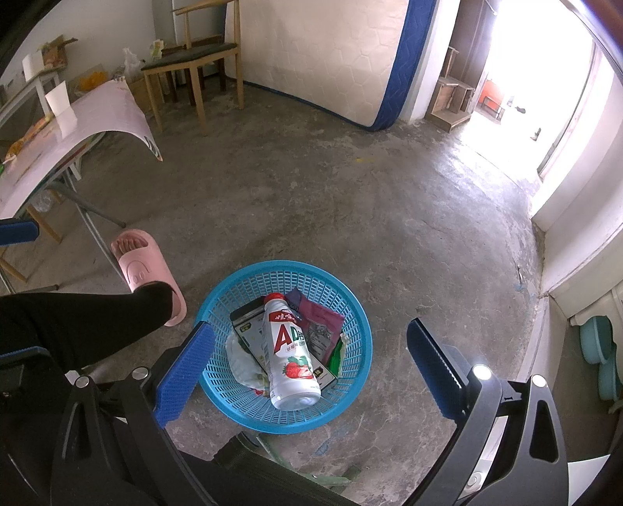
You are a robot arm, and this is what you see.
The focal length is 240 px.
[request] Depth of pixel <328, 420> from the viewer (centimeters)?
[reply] 25.6 centimeters.
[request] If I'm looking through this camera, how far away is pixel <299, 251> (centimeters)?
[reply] 64.9 centimeters.
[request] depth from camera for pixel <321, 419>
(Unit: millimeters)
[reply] 255 millimeters.
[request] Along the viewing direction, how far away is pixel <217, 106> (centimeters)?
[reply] 115.9 centimeters.
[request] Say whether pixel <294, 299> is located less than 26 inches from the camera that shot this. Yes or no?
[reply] Yes.
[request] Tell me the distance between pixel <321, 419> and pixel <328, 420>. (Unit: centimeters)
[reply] 1.0 centimeters.
